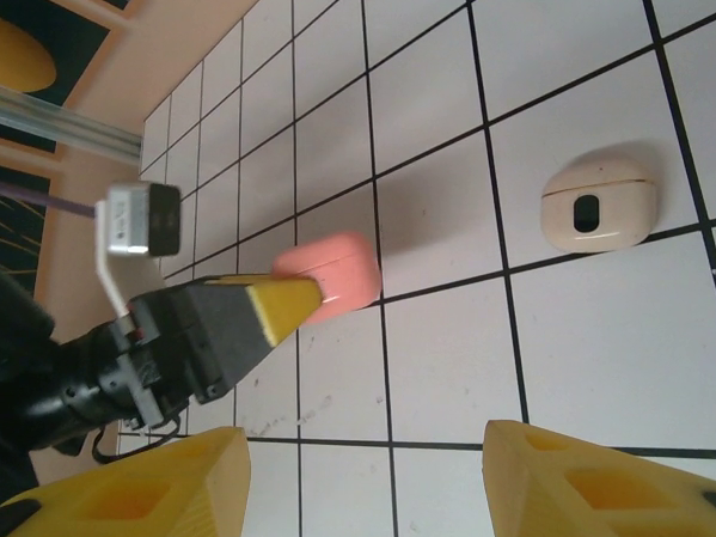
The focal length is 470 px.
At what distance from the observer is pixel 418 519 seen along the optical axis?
0.297m

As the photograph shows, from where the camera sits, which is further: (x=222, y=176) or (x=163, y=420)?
(x=222, y=176)

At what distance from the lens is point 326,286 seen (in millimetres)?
257

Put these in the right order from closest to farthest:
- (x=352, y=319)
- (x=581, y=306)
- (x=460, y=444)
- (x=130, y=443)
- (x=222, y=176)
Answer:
(x=581, y=306), (x=460, y=444), (x=352, y=319), (x=222, y=176), (x=130, y=443)

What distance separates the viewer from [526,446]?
77mm

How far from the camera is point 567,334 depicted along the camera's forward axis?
0.253 metres

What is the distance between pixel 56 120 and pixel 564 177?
2.619 feet

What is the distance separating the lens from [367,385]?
1.137 ft

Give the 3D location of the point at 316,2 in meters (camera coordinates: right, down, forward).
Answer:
(-0.043, -0.269, 0.479)

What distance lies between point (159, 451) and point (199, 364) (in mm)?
175

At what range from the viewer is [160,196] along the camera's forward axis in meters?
0.255

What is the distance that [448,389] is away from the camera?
0.298 meters

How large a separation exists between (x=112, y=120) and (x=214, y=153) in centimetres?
32.8

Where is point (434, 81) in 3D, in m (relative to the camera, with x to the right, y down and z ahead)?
(0.056, -0.138, 0.350)

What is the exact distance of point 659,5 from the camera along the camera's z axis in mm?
249

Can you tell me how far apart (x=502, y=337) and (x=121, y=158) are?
2.565ft

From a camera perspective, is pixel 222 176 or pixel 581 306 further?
pixel 222 176

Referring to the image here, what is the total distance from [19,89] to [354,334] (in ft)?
2.252

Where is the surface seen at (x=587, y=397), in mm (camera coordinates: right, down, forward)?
(118, 66, 241)

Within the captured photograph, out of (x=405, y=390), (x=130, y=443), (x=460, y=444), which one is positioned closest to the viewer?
(x=460, y=444)

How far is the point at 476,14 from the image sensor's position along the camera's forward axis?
33.3 cm

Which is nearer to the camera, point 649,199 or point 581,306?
point 649,199

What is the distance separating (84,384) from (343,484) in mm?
195
